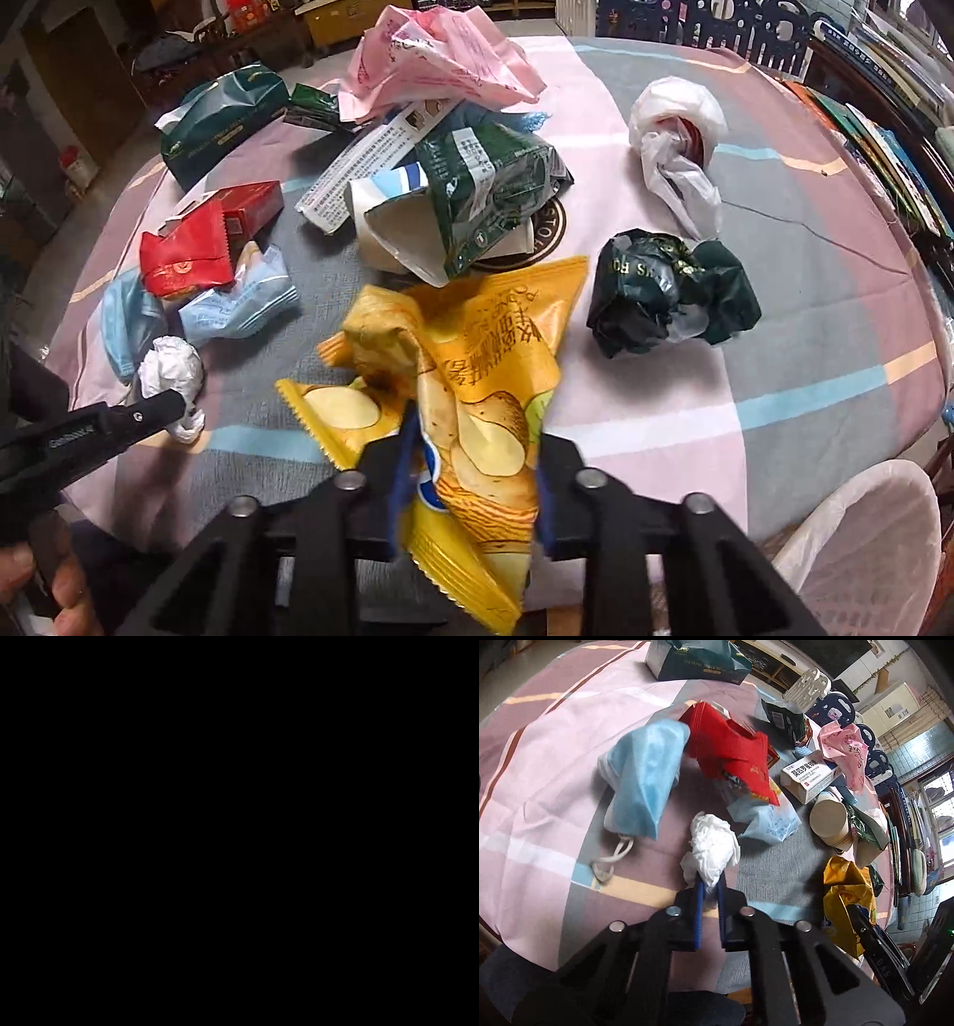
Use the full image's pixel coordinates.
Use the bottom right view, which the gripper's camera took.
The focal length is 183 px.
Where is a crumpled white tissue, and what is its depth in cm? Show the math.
Pixel: (713, 845)
Edges: (703, 883), (721, 819)
Size in the image = sqrt((721 - 703)^2 + (883 - 819)^2) = 66 px
Physical size: about 4.3 cm
Depth = focal length * physical size / size in the image = 183 * 4.3 / 66 = 11.9 cm
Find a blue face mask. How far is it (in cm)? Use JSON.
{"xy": [645, 774], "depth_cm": 8.6}
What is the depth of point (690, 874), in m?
0.12
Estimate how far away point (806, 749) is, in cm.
24.1
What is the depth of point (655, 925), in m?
0.07
